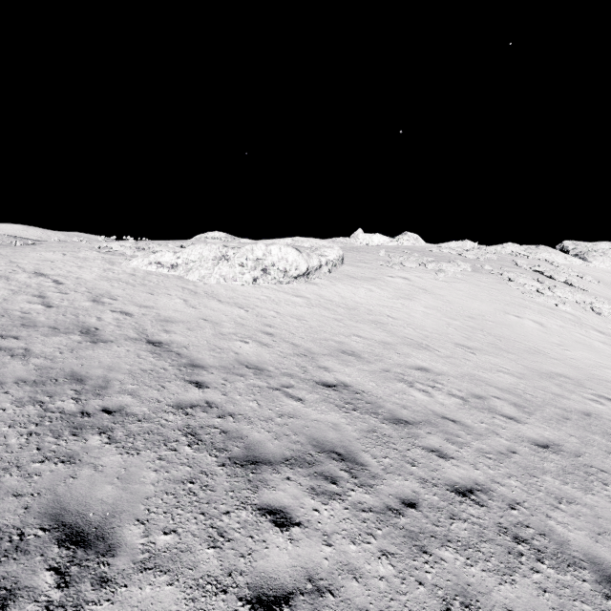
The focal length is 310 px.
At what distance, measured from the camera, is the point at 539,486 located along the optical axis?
6422mm

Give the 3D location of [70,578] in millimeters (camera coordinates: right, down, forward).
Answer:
(-2446, 2833, 3176)

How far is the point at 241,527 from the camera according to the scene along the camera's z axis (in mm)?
4109

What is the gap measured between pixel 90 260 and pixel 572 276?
49132mm

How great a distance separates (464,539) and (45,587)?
533cm

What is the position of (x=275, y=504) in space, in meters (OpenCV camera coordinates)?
(-0.45, 2.98, 4.58)

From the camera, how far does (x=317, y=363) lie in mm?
10398

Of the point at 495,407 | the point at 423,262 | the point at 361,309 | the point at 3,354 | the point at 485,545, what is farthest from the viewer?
the point at 423,262

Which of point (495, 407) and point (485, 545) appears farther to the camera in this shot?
point (495, 407)

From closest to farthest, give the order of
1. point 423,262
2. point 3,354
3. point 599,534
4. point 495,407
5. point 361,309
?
point 599,534 < point 3,354 < point 495,407 < point 361,309 < point 423,262

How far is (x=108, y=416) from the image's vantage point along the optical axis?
5887mm

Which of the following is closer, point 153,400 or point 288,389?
point 153,400

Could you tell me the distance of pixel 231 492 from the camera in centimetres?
464

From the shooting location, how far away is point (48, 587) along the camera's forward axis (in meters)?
3.06

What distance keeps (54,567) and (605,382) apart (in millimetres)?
19288

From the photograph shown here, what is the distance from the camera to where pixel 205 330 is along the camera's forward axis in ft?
38.2

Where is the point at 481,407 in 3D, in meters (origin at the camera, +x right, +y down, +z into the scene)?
(5.49, 3.17, 9.52)

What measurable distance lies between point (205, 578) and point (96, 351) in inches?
284

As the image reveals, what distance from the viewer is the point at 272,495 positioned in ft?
15.5

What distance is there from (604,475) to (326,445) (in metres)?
7.01

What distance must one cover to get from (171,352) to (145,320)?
3.24m

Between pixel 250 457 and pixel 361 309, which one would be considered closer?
pixel 250 457

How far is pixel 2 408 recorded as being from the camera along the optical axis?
5570mm
